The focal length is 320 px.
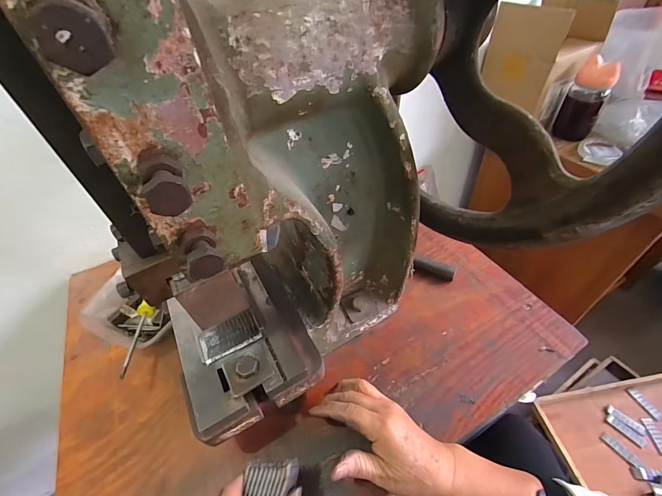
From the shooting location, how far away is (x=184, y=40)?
0.12 meters

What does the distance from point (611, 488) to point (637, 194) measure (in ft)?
2.87

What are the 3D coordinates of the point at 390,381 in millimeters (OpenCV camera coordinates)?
(71, 158, 374)

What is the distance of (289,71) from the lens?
19.1cm

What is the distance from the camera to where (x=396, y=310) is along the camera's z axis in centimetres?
43.0

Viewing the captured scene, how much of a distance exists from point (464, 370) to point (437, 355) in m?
0.03

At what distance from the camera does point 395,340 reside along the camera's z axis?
411mm

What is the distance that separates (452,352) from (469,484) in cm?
14.6

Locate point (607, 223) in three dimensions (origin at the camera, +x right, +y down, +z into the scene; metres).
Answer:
(0.182, -0.016, 0.209)

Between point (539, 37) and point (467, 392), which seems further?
point (539, 37)

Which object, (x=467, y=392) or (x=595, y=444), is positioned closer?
(x=467, y=392)

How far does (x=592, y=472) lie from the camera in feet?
2.35

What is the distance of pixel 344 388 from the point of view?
1.122 ft

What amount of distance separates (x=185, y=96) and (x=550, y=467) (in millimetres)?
714

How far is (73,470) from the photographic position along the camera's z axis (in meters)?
0.34

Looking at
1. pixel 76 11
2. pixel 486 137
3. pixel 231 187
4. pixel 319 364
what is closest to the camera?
pixel 76 11

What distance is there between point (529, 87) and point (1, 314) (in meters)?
1.09

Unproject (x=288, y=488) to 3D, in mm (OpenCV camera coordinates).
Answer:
(-37, 207, 273)

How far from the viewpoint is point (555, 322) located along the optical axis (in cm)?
40.6

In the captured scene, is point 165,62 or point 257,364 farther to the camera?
point 257,364

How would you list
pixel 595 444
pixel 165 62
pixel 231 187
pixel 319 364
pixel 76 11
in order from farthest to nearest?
pixel 595 444
pixel 319 364
pixel 231 187
pixel 165 62
pixel 76 11

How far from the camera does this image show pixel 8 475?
701mm

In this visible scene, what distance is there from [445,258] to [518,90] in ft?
1.50
